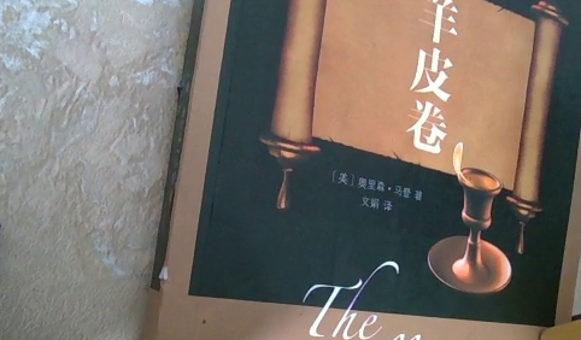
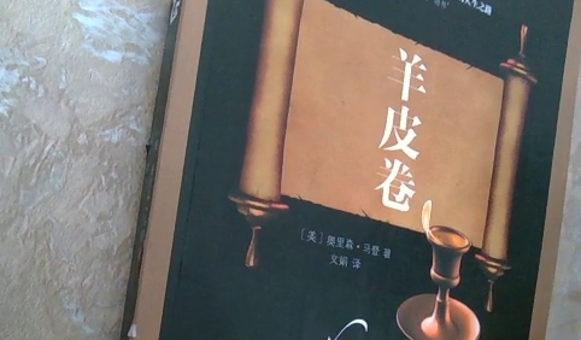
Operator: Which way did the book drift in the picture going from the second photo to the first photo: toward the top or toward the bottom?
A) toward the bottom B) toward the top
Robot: B
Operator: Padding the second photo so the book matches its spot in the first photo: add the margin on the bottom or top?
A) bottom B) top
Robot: A
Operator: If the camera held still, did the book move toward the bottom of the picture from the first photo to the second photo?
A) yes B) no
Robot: A
